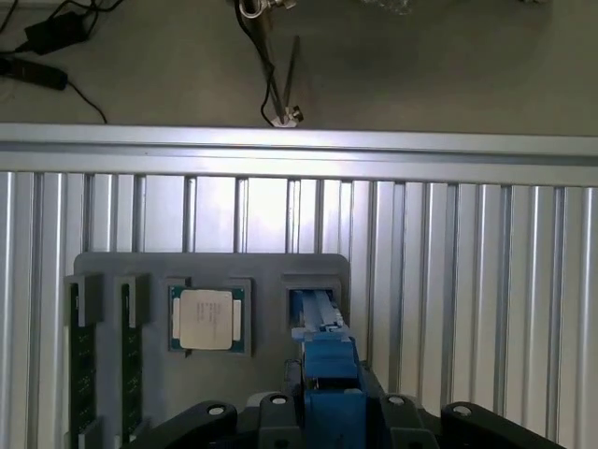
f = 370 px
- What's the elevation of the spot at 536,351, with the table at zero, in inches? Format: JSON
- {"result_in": 0.0}
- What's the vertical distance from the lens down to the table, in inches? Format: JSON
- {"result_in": 10.9}
